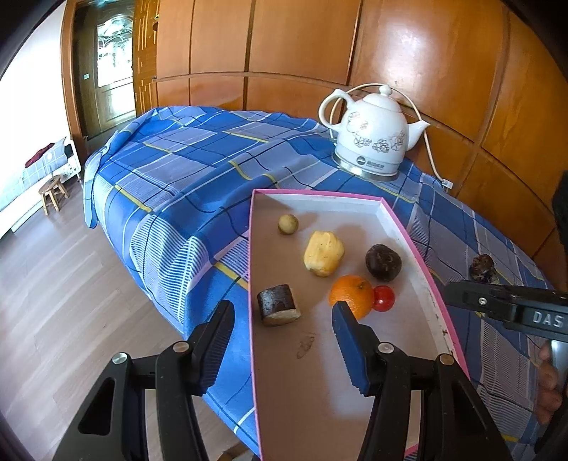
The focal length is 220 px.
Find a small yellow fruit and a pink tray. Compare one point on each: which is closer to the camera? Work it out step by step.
Small yellow fruit: at (324, 250), depth ≈ 21.1 cm
Pink tray: at (310, 413), depth ≈ 12.9 cm
Comparison: 12.9 < 21.1
Closer: pink tray
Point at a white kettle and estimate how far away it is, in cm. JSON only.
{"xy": [375, 135], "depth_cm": 33.6}
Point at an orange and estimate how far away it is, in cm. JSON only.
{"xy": [354, 290], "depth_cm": 17.0}
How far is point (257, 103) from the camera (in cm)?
65.8
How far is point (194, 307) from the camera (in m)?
0.19
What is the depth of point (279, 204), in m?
0.28
